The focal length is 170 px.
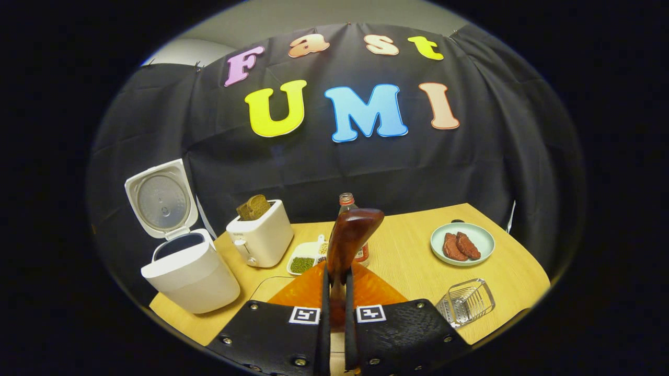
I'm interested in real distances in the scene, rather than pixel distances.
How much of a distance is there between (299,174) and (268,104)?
447 mm

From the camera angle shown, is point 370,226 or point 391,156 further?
point 391,156

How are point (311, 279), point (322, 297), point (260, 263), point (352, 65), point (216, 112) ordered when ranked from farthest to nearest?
point (216, 112), point (352, 65), point (260, 263), point (311, 279), point (322, 297)

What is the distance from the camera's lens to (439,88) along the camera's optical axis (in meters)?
0.587

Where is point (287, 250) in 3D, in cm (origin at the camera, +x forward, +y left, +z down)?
(53.5, 16.3, 23.7)

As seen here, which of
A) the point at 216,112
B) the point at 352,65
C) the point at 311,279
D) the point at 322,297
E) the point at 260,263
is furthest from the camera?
the point at 216,112

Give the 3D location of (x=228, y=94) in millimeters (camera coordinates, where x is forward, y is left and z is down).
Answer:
(667, 622, -636)

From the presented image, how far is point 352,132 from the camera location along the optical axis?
0.725 metres

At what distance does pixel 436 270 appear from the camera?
0.318 meters

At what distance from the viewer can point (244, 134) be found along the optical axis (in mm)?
731

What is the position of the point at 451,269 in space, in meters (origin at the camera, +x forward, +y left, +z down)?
(0.299, -0.293, 0.225)

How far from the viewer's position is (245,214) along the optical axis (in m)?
0.456

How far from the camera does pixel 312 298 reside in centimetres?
8.2

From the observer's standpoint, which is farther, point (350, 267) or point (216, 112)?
point (216, 112)

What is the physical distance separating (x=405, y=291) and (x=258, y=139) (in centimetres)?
88.9

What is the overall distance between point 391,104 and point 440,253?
28.66 inches

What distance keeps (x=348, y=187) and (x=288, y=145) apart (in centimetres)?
36.7

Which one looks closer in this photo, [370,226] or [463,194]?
[370,226]

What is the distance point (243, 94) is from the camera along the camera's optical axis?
2.195 ft

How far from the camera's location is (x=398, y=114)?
2.213 feet

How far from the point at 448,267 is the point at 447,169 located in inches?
23.44

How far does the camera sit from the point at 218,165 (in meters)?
0.775

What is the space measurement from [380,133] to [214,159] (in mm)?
908
